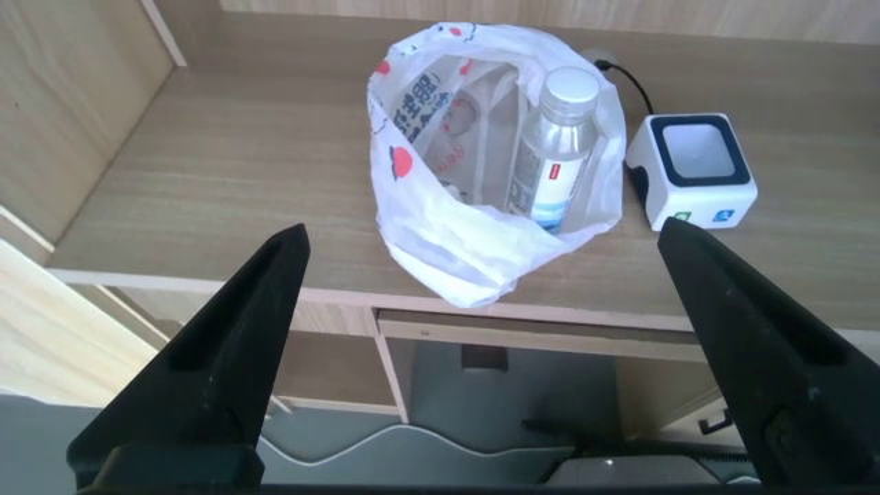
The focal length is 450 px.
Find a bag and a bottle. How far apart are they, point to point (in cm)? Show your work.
Bag: pixel (457, 80), depth ≈ 53.1 cm
Bottle: pixel (560, 135), depth ≈ 31.7 cm
Offset in the image plane ≈ 13.9 cm
Depth offset = 53.1 - 31.7 = 21.4 cm
Total distance = √(offset in the image plane² + depth offset²) = √(13.9² + 21.4²) = 25.5 cm
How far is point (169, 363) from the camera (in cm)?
8.1
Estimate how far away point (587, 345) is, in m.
0.495
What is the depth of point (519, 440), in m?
1.000
